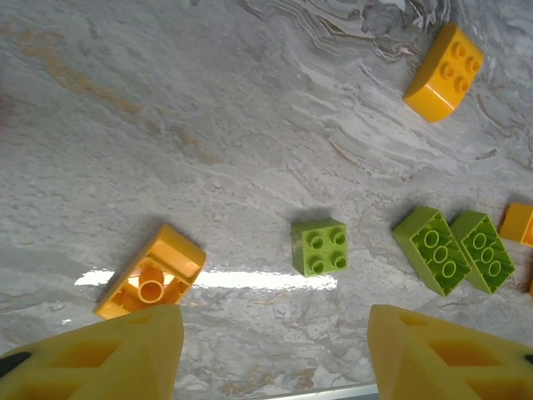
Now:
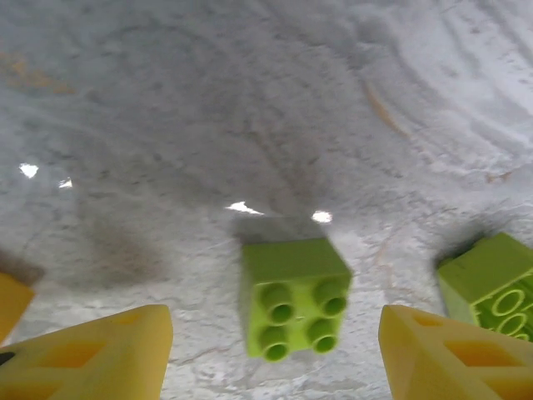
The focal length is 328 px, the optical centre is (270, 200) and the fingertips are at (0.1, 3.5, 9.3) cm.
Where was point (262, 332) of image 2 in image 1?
[310, 259]
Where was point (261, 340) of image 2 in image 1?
[310, 263]
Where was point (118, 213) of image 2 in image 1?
[237, 212]
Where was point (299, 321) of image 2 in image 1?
[326, 253]
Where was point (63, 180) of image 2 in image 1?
[217, 198]
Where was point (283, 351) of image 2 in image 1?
[322, 266]
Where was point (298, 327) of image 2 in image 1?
[326, 256]
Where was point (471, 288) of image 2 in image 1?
[409, 232]
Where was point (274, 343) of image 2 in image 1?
[317, 261]
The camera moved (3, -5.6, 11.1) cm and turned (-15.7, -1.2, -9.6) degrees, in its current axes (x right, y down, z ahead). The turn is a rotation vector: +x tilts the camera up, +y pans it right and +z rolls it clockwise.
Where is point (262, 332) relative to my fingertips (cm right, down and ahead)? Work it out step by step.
Same point in image 1: (310, 259)
Lens distortion: small
With the camera's turn undone = (310, 259) rotated by (15.7, 1.2, 9.6) degrees = (314, 175)
Parallax in y = 175 - 332 = -157 px
Pixels from centre = 175 - 200 = -25 px
Depth = (focal length * move down - pixels from centre * move ahead) / parallax = (328 * (-5.6) - (-25) * 11.1) / (-157) = (-1836.8 - (-277.5)) / (-157) = -1559.3 / (-157) = 9.9 cm
Right of the camera = (x - centre x) * depth / focal length = (262 - 270) * 9.9 / 328 = -0.2 cm
Down from the camera = (y - centre y) * depth / focal length = (332 - 200) * 9.9 / 328 = 4.0 cm
From the fingertips = (right, down, depth) - fingertips = (-0.2, 4.0, 9.9) - (0.1, 3.5, 9.3) = (-0.3, 0.5, 0.6) cm
Between the fingers? yes
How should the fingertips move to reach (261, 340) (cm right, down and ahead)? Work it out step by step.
Same point in image 1: (310, 263)
Lens distortion: small
With the camera's turn undone = (310, 263) rotated by (15.7, 1.2, 9.6) degrees = (313, 179)
Parallax in y = 179 - 340 = -161 px
Pixels from centre = 179 - 200 = -21 px
Depth = (focal length * move down - pixels from centre * move ahead) / parallax = (328 * (-5.6) - (-21) * 11.1) / (-161) = (-1836.8 - (-233.1)) / (-161) = -1603.7 / (-161) = 10.0 cm
Right of the camera = (x - centre x) * depth / focal length = (261 - 270) * 10.0 / 328 = -0.3 cm
Down from the camera = (y - centre y) * depth / focal length = (340 - 200) * 10.0 / 328 = 4.3 cm
From the fingertips = (right, down, depth) - fingertips = (-0.3, 4.3, 10.0) - (0.1, 3.5, 9.3) = (-0.4, 0.8, 0.7) cm
Between the fingers? maybe
